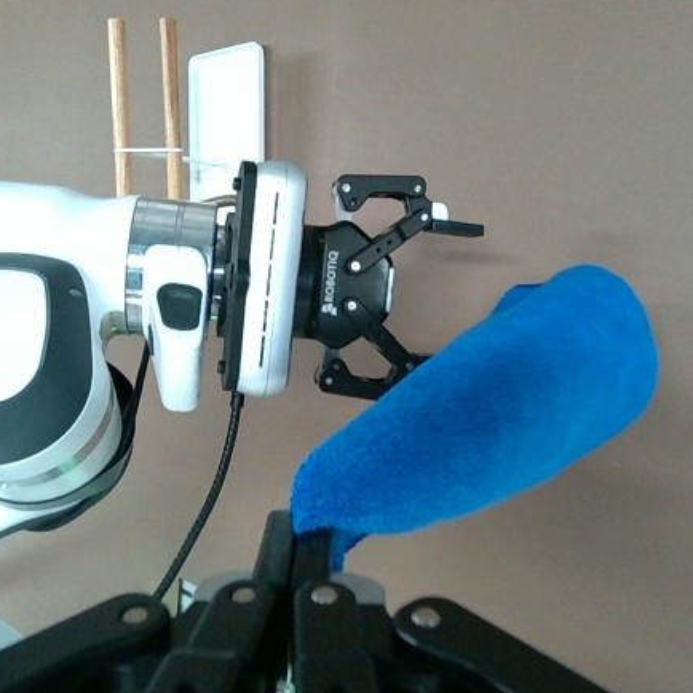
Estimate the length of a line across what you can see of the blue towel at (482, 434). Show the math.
Actual size ≈ 4.6 cm
Edge pixels: (425, 364), (526, 487)
Size in pixels = √((526 − 425)² + (487 − 364)²) = 159 px
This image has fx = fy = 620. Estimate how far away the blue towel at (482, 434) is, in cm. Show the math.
Depth = focal length × actual size / size in pixels = 620 × 4.6 / 159 = 17.9 cm
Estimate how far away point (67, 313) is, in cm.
31.8
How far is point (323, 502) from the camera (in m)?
0.148
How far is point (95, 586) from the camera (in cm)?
92.4
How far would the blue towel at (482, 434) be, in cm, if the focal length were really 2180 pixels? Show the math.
Depth = focal length × actual size / size in pixels = 2180 × 4.6 / 159 = 63.1 cm
